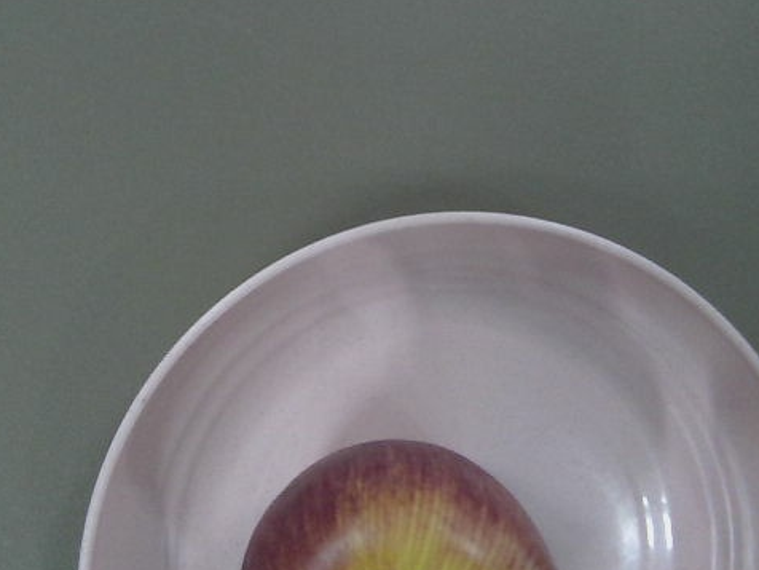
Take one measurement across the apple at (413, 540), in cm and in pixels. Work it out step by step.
Real span ≈ 6.5 cm
Endpoints: (251, 540), (541, 540)
Span in pixels = 541 − 251 = 290 px
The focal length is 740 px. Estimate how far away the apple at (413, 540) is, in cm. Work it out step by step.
Depth = focal length × real span ÷ span in pixels = 740 × 6.5 ÷ 290 = 16.6 cm
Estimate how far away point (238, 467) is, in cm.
21.6
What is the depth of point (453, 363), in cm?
21.8
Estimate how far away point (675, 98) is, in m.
0.226
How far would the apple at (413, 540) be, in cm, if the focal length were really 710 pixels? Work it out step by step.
Depth = focal length × real span ÷ span in pixels = 710 × 6.5 ÷ 290 = 15.9 cm
